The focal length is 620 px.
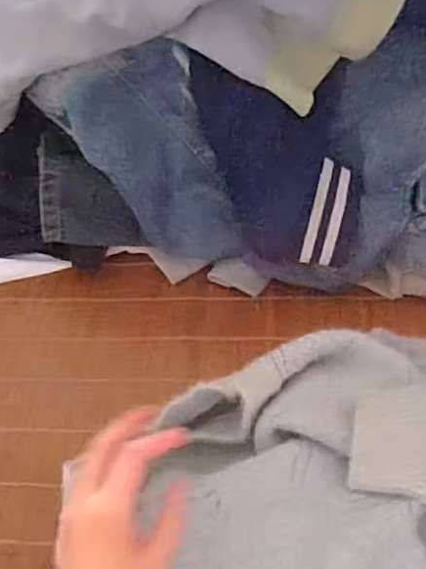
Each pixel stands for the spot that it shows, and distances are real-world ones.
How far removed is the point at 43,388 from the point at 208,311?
0.178 metres

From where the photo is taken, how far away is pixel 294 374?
0.520m

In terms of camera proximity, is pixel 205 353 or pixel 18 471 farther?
pixel 205 353

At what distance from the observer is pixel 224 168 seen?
0.602 m

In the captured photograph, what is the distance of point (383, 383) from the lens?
49.7 cm

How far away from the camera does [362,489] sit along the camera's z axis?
45.3 centimetres

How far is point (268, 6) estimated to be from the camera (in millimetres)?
517

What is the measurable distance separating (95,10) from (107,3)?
1.2 cm

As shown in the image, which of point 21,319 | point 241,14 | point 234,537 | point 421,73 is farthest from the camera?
point 21,319

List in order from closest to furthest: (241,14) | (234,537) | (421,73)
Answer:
(234,537), (241,14), (421,73)

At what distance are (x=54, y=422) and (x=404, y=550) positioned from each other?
320 millimetres

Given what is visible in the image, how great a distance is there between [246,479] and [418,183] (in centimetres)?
30.9

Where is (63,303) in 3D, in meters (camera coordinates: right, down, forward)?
(-0.159, 0.020, 0.664)

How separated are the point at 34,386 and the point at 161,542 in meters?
0.272

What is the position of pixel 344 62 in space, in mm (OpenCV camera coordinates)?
(118, -200, 563)

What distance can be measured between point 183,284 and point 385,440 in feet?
0.897

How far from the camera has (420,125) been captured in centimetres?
57.6

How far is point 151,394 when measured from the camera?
0.594 meters

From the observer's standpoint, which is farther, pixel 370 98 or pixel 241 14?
pixel 370 98

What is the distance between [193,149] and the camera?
0.602m

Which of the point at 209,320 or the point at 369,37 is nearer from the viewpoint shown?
the point at 369,37

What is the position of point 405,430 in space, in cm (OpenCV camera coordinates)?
(14.3, 10.8, 46.4)

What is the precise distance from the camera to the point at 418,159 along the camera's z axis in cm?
57.5
